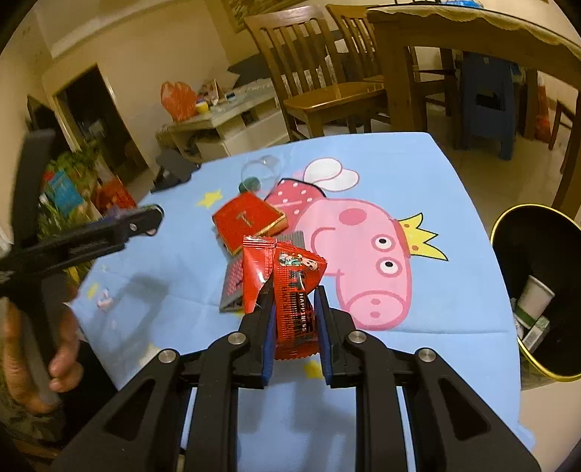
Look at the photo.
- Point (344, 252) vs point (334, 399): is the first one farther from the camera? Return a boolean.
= true
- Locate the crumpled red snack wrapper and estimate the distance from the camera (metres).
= (287, 278), 0.115m
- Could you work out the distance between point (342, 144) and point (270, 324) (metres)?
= 0.330
